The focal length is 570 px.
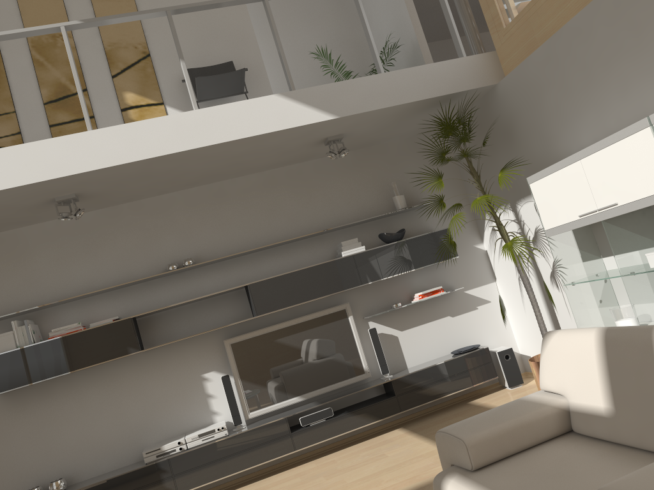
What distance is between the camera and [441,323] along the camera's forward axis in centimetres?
566

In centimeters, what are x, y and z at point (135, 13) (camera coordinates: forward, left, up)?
(443, 150, 181)

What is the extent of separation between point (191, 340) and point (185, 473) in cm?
112

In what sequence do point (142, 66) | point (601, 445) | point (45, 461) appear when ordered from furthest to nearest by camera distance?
point (142, 66) → point (45, 461) → point (601, 445)

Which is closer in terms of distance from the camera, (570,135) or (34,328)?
(570,135)

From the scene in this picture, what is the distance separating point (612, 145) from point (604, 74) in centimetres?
71

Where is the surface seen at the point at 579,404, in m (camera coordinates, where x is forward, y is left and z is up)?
(2.40, -1.07, -0.68)

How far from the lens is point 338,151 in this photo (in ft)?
16.8

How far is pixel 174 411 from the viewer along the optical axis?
4.99 m

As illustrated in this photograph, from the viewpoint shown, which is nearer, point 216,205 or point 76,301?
point 76,301

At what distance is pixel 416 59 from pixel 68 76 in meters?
3.61

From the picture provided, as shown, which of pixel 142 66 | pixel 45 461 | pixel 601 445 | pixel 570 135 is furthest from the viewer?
pixel 142 66

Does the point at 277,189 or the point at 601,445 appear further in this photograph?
the point at 277,189

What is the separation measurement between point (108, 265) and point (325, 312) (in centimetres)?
201

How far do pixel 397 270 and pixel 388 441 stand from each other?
1.53 meters

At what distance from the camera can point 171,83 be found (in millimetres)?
5483

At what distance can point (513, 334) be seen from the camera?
5.81 m

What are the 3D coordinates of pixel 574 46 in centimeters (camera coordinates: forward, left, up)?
(403, -176, 141)

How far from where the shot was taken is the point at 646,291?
3.64m

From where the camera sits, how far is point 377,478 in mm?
4024

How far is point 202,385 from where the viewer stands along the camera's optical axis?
5076 millimetres

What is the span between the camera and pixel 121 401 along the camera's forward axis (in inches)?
193

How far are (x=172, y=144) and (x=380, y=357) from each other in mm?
2691
